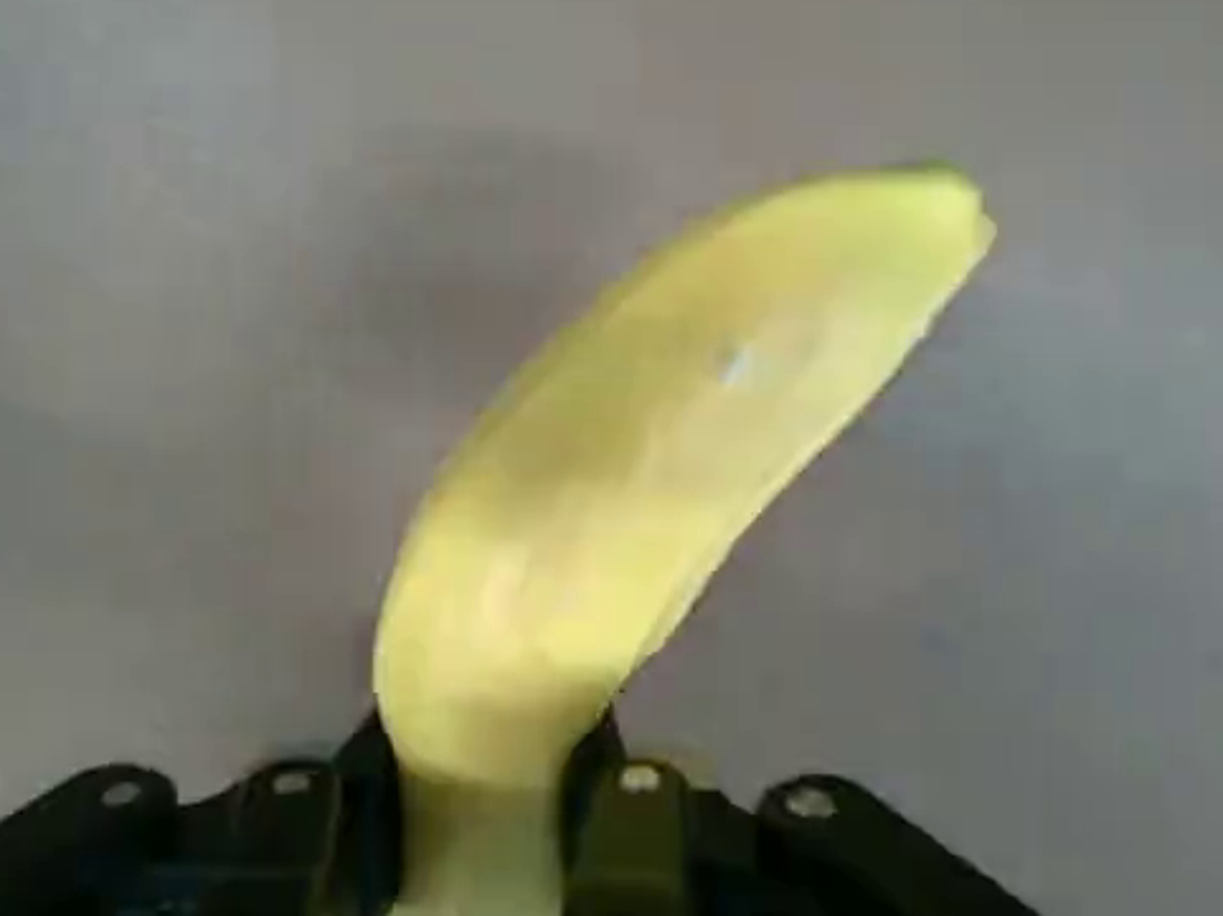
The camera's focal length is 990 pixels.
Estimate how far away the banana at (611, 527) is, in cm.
11.9
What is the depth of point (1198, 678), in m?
0.24
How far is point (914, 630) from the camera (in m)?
0.23
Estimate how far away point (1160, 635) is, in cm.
23.9
